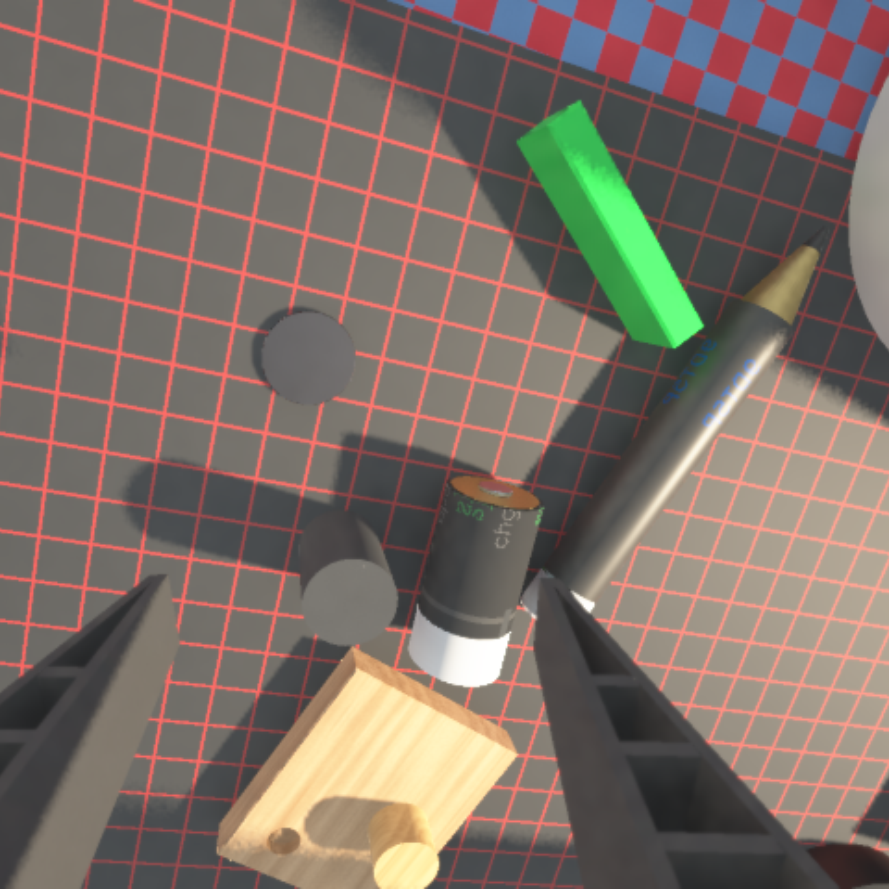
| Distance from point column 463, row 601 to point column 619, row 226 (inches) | 3.8 inches |
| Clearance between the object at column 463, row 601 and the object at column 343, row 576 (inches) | 0.5 inches |
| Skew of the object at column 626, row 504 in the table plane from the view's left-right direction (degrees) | 56° |
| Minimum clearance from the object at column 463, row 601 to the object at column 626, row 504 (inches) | 0.2 inches |
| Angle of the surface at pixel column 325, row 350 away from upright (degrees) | 90° |
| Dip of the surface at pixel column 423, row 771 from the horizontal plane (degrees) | 0° |
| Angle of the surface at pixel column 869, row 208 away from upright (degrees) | 4° |
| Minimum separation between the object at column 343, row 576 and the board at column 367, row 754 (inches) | 0.8 inches |
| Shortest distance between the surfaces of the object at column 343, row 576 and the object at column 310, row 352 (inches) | 1.2 inches |
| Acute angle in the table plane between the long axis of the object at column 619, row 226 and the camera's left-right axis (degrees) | 55° |
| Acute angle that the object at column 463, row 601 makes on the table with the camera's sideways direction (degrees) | 77° |
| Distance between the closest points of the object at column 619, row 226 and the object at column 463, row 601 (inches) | 2.0 inches |
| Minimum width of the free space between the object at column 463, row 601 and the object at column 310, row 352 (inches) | 1.4 inches |
